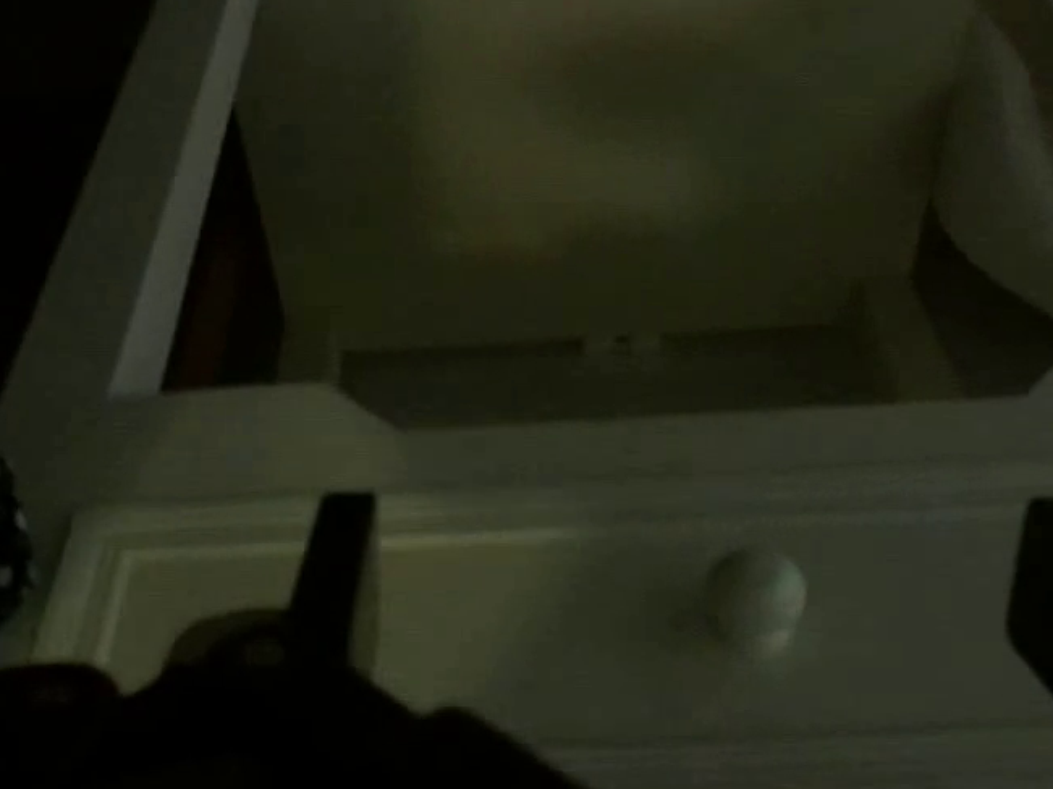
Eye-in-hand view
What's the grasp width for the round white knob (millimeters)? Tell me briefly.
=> 21 mm, roughly.
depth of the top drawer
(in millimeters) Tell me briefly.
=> That's 238 mm.
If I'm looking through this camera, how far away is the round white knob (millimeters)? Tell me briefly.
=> The camera is 226 mm from the round white knob.
